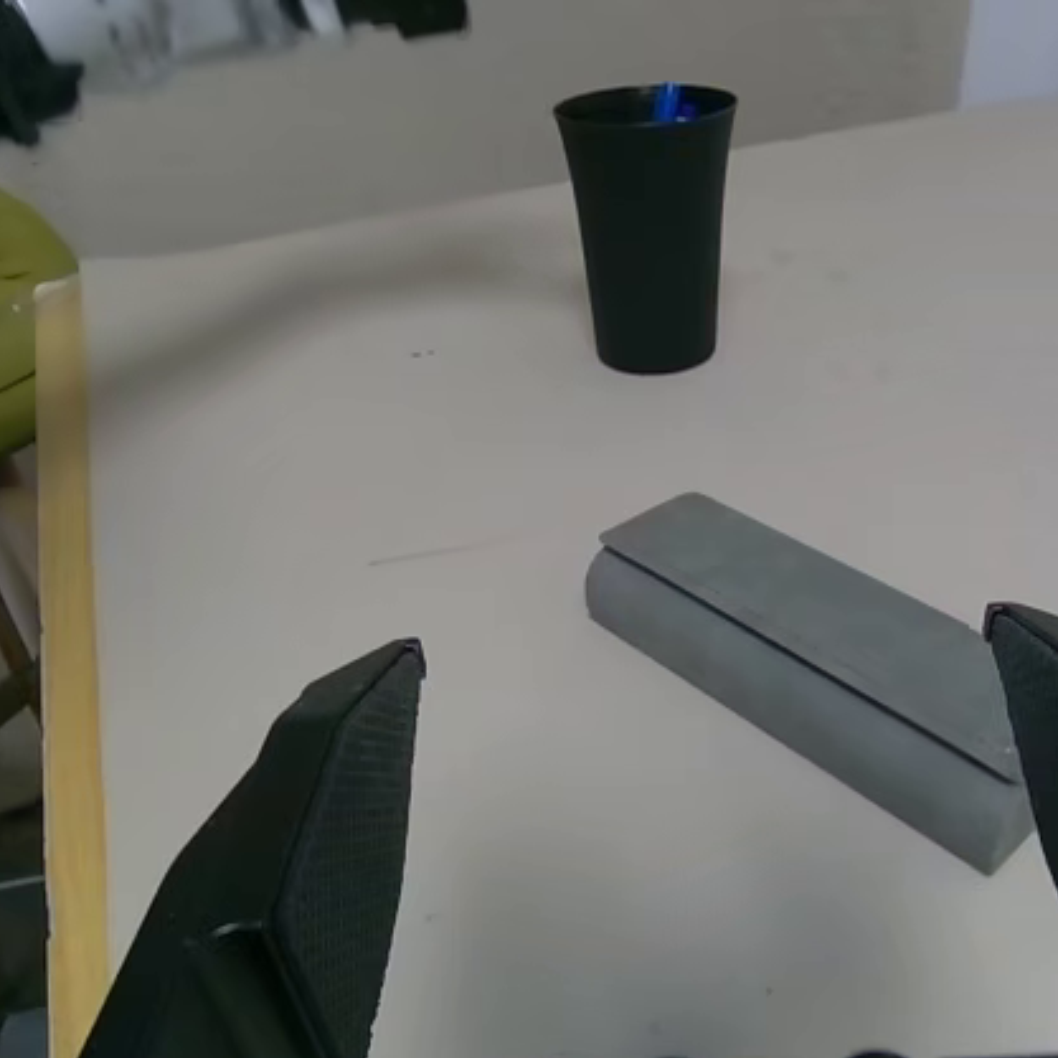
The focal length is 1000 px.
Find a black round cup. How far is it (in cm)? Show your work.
Pixel: (648, 178)
Endpoints: (645, 87), (645, 371)
Size in the image = 371 - 87 = 284 px
Actual size ~ 13.2 cm
Depth = focal length * actual size / size in the image = 1000 * 13.2 / 284 = 46.5 cm
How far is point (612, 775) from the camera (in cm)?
28.5
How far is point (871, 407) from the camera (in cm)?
45.7
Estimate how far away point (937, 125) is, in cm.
85.6
